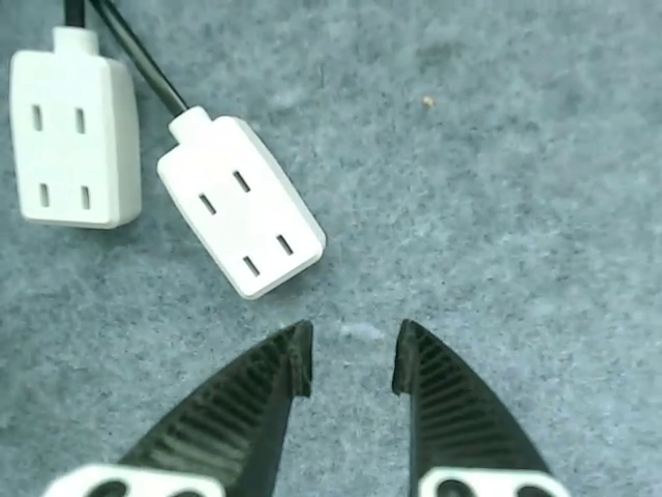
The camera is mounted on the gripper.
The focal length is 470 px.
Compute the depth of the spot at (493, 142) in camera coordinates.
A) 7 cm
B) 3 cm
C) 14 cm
C
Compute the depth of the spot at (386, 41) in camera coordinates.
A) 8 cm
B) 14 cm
B
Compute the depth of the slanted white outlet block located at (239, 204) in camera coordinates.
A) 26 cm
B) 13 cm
B
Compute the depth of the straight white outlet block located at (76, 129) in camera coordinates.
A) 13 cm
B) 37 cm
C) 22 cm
A
